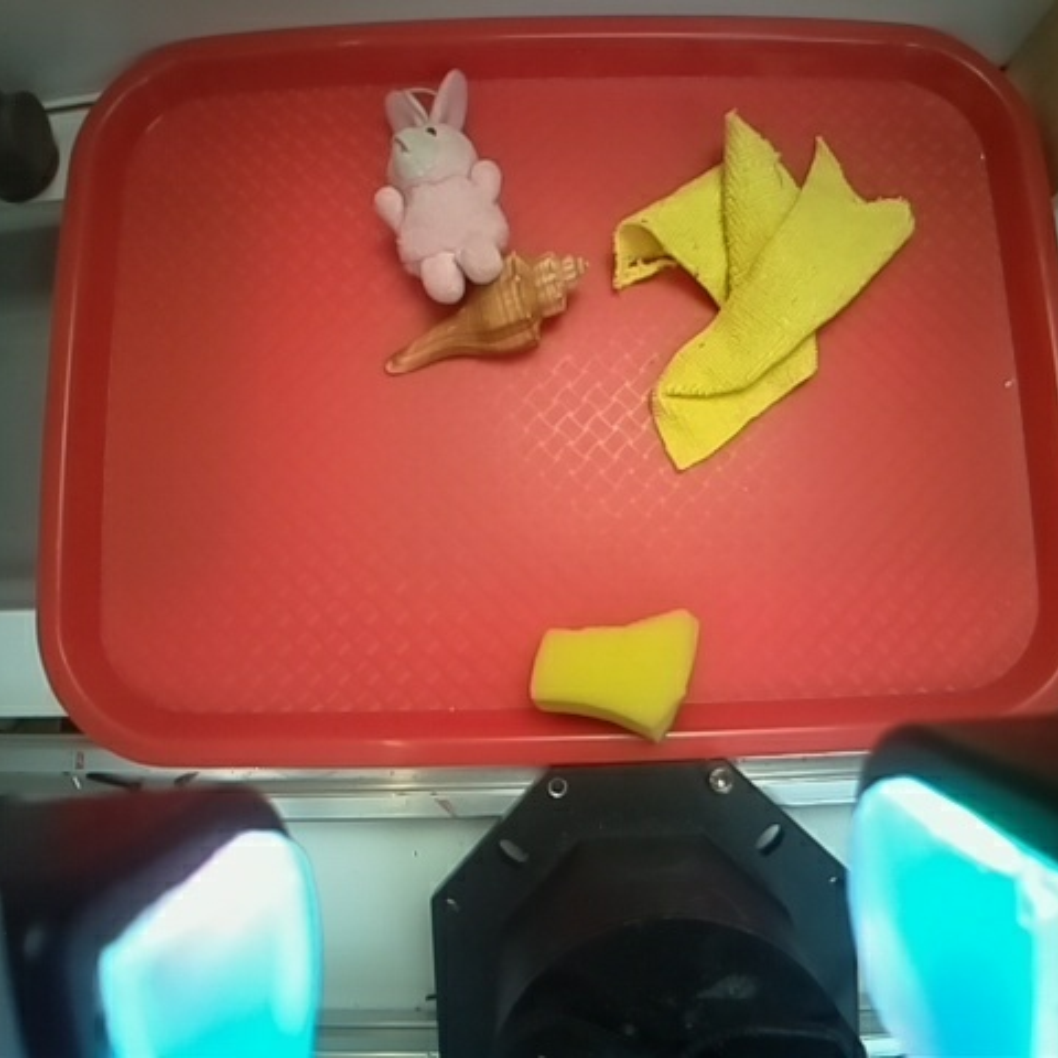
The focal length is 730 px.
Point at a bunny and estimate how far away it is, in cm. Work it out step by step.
Location: (439, 208)
Endpoints: (380, 213), (498, 170)
Size in pixels = √((498 - 380)² + (213 - 170)²) = 126 px
True size ≈ 4.7 cm
Distance = focal length · true size / size in pixels = 730 · 4.7 / 126 = 27.2 cm
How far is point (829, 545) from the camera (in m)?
0.287
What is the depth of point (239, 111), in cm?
30.2
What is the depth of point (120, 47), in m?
0.292
